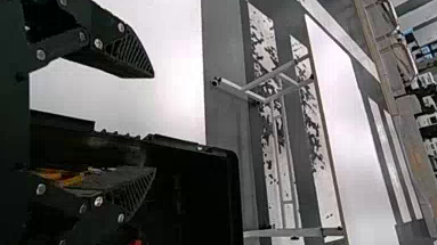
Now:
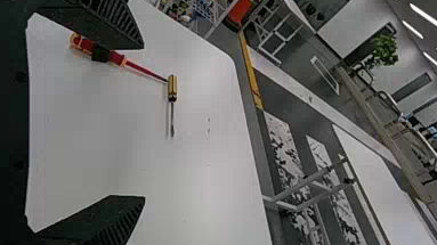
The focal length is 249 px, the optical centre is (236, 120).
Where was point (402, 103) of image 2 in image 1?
[405, 17]
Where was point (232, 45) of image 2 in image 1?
out of view
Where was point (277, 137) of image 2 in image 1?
[258, 32]
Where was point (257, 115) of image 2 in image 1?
[240, 6]
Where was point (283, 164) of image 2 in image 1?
[260, 59]
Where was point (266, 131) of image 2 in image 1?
[247, 24]
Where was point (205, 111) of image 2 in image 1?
out of view
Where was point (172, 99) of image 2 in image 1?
out of view
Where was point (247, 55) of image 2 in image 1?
out of view
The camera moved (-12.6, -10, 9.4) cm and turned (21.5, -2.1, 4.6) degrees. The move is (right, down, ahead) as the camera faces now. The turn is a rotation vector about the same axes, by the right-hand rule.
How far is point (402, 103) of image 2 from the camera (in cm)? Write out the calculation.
Same point in image 1: (405, 17)
Lens distortion: small
With the camera's turn undone = (405, 17) rotated by (-21.5, 2.1, -4.6) degrees = (399, 102)
Parallax in x = 399 - 402 = -3 px, too small to triangulate
Estimated depth ~ 837.9 cm
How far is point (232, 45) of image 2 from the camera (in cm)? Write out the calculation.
Same point in image 1: out of view, so can't triangulate
Estimated depth ~ 314.4 cm
